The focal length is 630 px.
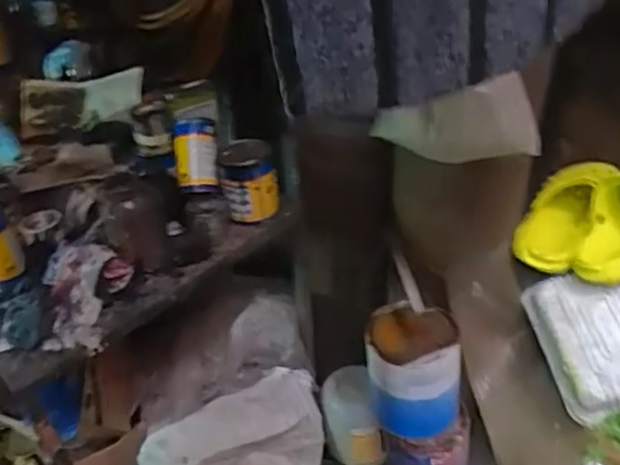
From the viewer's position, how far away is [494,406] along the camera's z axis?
1.128 metres

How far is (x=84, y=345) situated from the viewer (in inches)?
38.87

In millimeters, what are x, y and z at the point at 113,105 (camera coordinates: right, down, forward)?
(-404, -261, 1284)

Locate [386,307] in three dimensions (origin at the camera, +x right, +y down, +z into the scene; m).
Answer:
(0.142, 0.140, 1.179)

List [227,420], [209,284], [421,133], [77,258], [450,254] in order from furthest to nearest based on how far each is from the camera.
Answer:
1. [209,284]
2. [227,420]
3. [450,254]
4. [77,258]
5. [421,133]

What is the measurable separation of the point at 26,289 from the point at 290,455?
67.4 cm

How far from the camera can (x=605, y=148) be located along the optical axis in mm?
1174

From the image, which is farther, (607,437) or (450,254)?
(450,254)

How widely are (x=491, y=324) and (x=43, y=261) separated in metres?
0.809

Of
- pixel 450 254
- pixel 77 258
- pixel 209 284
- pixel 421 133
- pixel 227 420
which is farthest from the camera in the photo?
pixel 209 284

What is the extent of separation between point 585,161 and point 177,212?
0.766m

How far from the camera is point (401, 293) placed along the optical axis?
1.277 metres

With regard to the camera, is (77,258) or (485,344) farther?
(485,344)

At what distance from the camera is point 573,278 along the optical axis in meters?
1.061

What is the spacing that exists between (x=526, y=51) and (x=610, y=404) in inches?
34.57

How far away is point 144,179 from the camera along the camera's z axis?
1.130 metres

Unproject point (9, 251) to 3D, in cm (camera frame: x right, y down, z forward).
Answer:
(-52.7, 3.4, 108.6)

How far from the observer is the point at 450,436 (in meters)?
1.197

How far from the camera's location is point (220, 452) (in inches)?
51.11

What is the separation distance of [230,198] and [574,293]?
23.84 inches

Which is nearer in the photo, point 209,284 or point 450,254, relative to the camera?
point 450,254

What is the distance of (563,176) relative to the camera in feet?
3.757

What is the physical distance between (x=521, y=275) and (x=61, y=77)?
41.98 inches
